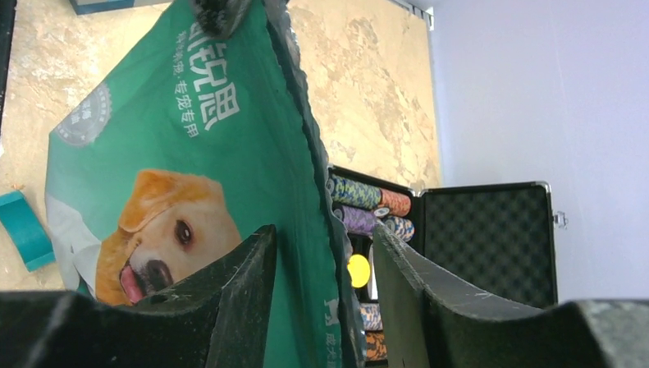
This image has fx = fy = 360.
Q: Along the viewing direction, how far away is point x=335, y=169 in meters? Digits only.
A: 0.55
Q: Please report the distance between the lens and point x=2, y=257. Use meters. Digits only.
A: 0.34
Q: ok so point x=190, y=129 and point x=619, y=169, which one is further away from the camera in this shot
A: point x=619, y=169
Q: Give the depth of point x=626, y=194 relative to the camera. Use meters. Digits only.
A: 0.53
